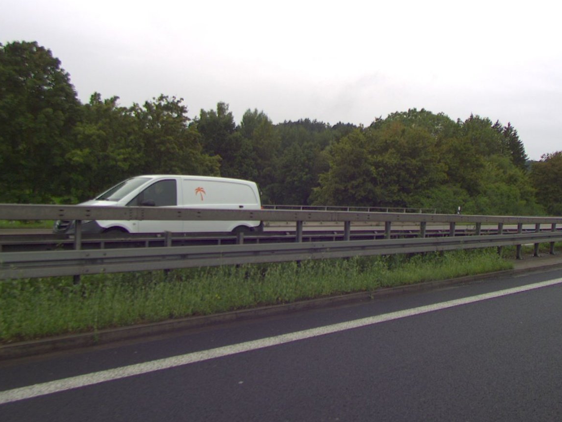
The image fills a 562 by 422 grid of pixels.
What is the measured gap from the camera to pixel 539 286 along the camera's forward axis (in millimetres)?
9845

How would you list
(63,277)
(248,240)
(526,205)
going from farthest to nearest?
(526,205) > (248,240) > (63,277)

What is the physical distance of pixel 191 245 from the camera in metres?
7.91

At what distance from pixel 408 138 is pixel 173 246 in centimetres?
4230

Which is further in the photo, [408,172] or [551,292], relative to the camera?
[408,172]

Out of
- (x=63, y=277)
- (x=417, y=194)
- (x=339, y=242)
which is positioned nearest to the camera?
(x=63, y=277)

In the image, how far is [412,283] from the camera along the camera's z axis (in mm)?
9701

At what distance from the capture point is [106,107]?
26981 mm

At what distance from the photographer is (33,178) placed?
2636 centimetres

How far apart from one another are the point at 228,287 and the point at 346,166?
35.1 meters

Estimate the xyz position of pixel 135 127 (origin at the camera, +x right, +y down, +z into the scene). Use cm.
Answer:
(-839, -462, 2806)

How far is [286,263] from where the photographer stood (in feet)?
30.0

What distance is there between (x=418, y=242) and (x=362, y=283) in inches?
99.6

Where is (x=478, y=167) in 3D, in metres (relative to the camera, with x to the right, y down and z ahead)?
(20.54, -4.33, 49.96)

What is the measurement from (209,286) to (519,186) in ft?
177

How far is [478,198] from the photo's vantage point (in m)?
47.8

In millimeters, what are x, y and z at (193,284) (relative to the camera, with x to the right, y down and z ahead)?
(-1303, 1057, 7294)

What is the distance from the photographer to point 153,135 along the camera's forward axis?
2862cm

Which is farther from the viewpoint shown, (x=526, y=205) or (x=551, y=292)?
(x=526, y=205)

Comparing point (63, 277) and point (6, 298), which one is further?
point (63, 277)

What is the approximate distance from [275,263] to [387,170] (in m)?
35.8

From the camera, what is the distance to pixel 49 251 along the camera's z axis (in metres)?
6.00

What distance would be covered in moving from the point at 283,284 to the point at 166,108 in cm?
2392
